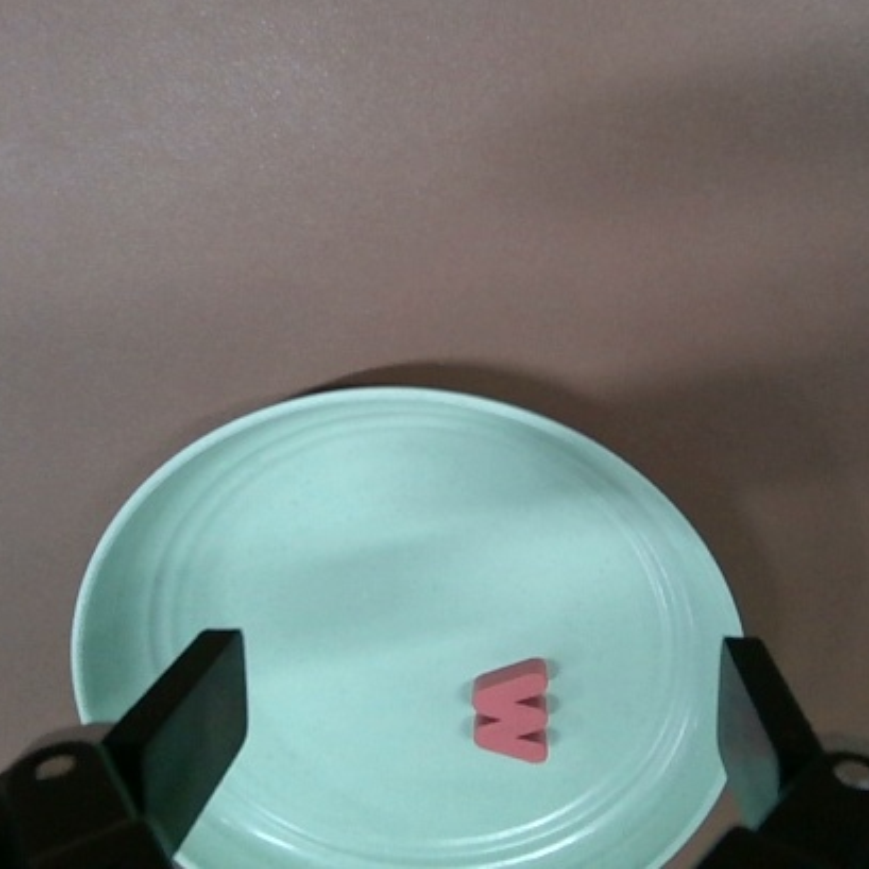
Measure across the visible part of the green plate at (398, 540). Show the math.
Physical size ≈ 19.1 cm
Edge pixels: (75, 627), (738, 627)
Size in the image = 738 - 75 = 663 px
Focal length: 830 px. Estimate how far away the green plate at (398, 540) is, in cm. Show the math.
Distance from the camera = focal length * physical size / size in the image = 830 * 19.1 / 663 = 23.9 cm
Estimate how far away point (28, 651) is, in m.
0.269
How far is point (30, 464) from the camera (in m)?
0.249
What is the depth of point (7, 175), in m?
0.223
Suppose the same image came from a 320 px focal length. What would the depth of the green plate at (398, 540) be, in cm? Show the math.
Distance from the camera = focal length * physical size / size in the image = 320 * 19.1 / 663 = 9.2 cm
